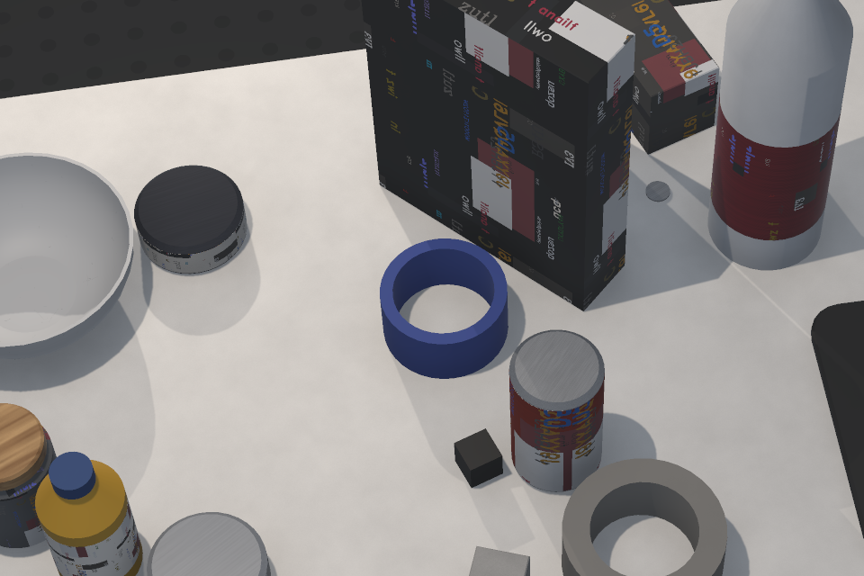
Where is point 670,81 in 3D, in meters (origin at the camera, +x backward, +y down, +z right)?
(-1.835, -0.160, 0.184)

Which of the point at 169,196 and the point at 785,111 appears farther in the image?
the point at 169,196

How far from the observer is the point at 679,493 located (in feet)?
5.453

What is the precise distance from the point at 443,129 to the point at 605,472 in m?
0.283

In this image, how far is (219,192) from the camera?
1.842m

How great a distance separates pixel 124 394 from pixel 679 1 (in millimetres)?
1353

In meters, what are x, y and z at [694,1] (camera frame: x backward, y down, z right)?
(-2.945, -0.356, 0.325)

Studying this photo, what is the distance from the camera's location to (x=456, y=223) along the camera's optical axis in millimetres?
1842

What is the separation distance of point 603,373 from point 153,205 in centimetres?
40.8

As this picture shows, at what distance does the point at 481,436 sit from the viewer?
1.720m

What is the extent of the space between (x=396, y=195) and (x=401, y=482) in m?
0.260

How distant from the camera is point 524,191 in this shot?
5.701 ft

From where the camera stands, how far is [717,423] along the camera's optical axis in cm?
174.8

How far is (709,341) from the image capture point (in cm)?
178.9

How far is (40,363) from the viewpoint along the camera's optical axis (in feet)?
5.912

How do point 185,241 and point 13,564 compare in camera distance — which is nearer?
point 13,564
